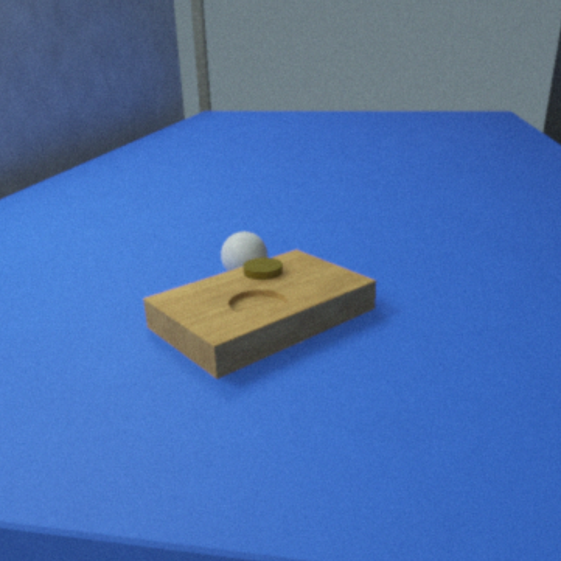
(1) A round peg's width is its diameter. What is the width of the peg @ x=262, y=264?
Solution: About 1.3 inches
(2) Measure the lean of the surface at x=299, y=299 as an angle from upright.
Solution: About 90°
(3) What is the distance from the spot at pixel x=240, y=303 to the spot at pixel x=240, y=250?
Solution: About 3.2 inches
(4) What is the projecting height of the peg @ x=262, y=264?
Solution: About 0.3 inches
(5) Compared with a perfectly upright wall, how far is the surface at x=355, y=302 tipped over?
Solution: About 0°
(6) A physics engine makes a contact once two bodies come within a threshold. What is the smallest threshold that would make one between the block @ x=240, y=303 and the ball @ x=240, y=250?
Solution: About 0.3 inches
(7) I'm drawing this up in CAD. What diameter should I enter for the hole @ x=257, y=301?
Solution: About 1.7 inches
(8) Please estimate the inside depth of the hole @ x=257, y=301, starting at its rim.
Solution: About 0.2 inches
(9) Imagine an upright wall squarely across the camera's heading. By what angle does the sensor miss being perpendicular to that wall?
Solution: About 66°
